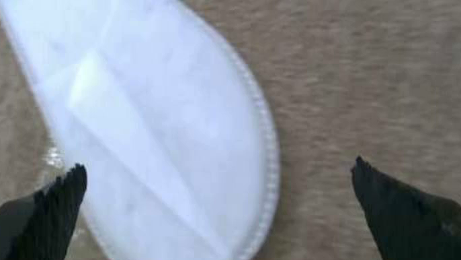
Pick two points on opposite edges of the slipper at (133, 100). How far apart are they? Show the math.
Physical span ≈ 11.9 cm
Opposite edges: (52, 137), (238, 55)
Span in pixels = √((238 − 52)² + (137 − 55)²) = 203 px
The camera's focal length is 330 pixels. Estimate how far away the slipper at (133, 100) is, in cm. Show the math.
Depth = focal length × physical span ÷ span in pixels = 330 × 11.9 ÷ 203 = 19.3 cm
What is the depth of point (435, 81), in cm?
15.4
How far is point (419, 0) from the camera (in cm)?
16.2
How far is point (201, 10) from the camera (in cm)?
19.4
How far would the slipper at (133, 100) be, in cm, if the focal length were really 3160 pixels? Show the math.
Depth = focal length × physical span ÷ span in pixels = 3160 × 11.9 ÷ 203 = 185.2 cm
